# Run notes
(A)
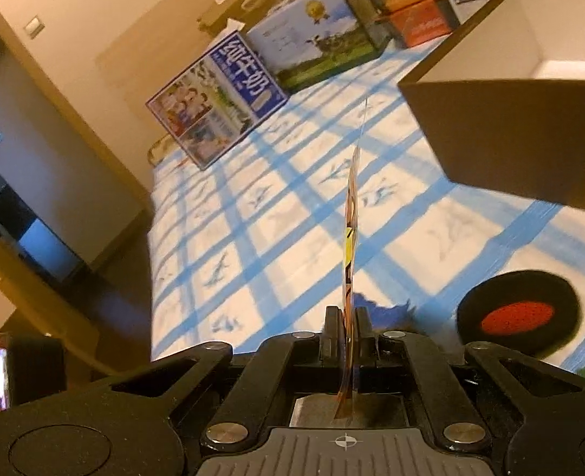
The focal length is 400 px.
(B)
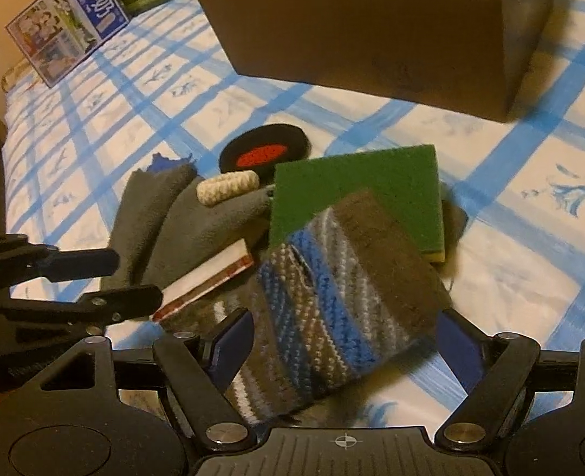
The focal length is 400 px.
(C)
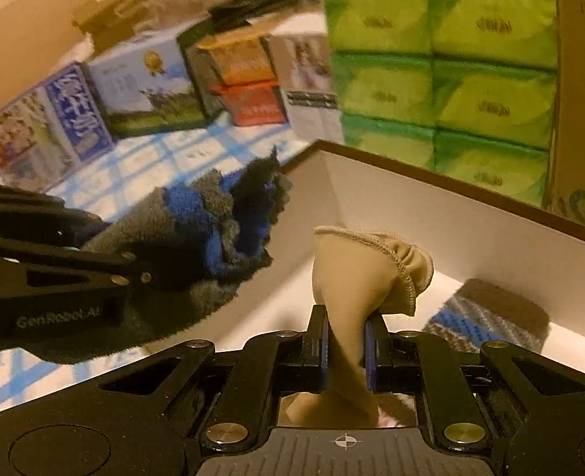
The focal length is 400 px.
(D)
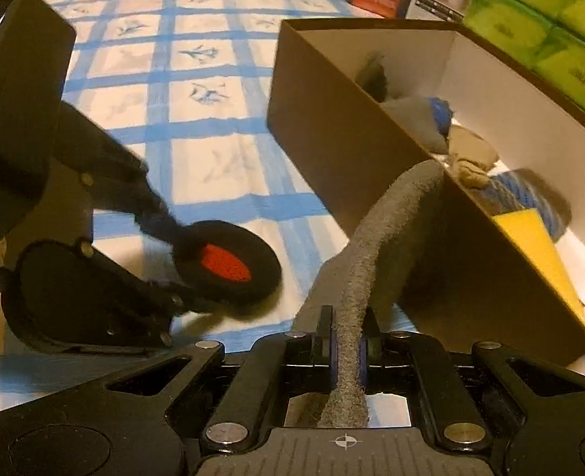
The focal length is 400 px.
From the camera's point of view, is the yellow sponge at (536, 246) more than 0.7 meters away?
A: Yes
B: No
B: No

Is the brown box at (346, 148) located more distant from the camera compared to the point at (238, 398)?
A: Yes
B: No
A: Yes

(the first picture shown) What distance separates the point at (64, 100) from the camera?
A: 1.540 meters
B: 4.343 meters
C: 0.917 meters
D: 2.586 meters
A: 1.540 meters

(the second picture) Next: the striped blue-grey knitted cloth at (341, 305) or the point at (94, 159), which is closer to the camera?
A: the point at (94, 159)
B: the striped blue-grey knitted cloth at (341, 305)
B: the striped blue-grey knitted cloth at (341, 305)

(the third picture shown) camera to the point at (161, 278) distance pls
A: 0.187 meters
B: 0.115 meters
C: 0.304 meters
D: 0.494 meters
A: 0.187 meters

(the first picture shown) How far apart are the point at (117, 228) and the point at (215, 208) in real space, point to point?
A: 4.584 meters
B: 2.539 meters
B: 2.539 meters

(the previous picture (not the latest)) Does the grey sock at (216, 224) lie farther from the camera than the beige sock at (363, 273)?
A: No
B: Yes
B: Yes

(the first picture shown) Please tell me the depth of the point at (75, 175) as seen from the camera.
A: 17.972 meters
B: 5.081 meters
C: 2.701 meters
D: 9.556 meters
C: 2.701 meters

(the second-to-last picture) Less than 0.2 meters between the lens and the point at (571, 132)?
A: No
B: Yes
A: No

